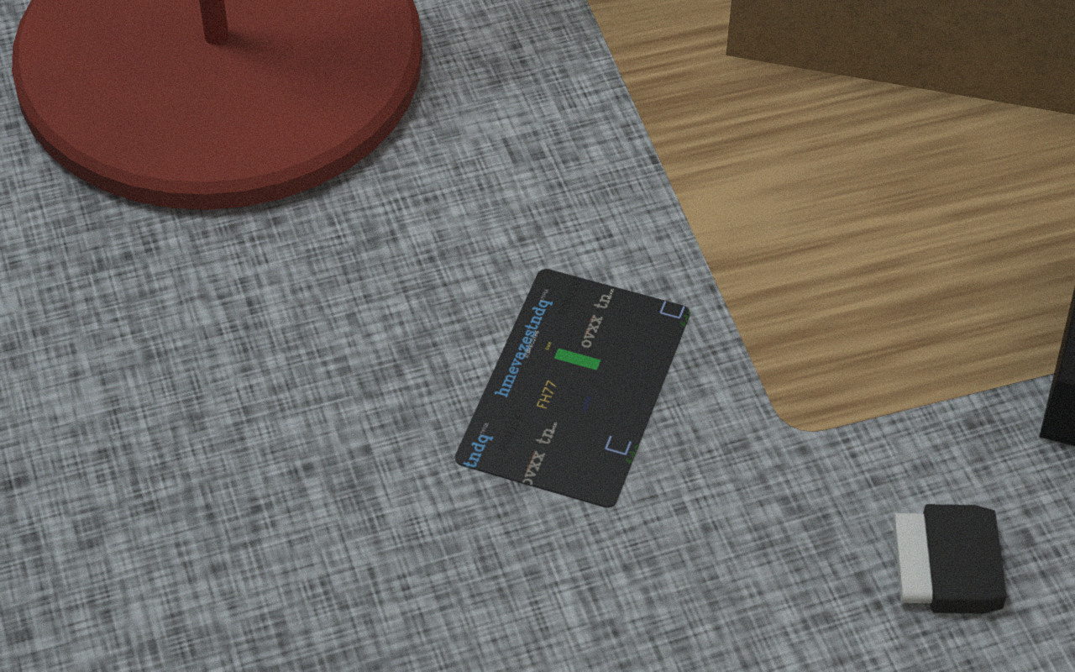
The plug at column 950, row 559 — depth? In cm, please. Answer: That's 68.4 centimeters.
Is the card at column 574, row 388 out past 140 centimeters from the camera? (yes/no) Answer: No.
what is distance of the spot at pixel column 555, row 447 to the camera
In cm, please. Answer: It's roughly 71.8 centimeters from the lens.
What is the distance between the card at column 574, row 388 and the plug at column 950, row 559, measured point to point? In cm, please. Answer: 13.4 centimeters or so.
What's the distance to the spot at pixel column 178, row 149 from the camera position? In cm, please. Answer: Depth: 78.0 centimeters.
Depth comparison between the spot at pixel column 160, row 21 and the spot at pixel column 44, row 632: which is farther? Answer: Looks like the spot at pixel column 160, row 21.
If I'm looking through this camera, how far away is the spot at pixel column 996, row 548? In cm, please. Answer: Looks like 68.7 centimeters.
How far is it from the spot at pixel column 996, row 548 over to the spot at pixel column 160, row 21? In cm, please. Answer: Approximately 35.6 centimeters.
